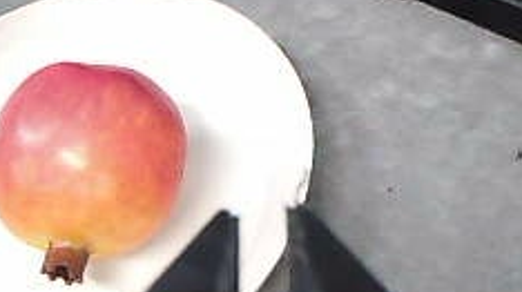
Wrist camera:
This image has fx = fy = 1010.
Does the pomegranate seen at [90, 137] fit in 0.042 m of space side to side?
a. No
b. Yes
a.

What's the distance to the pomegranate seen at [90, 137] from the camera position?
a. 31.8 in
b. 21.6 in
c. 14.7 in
c.

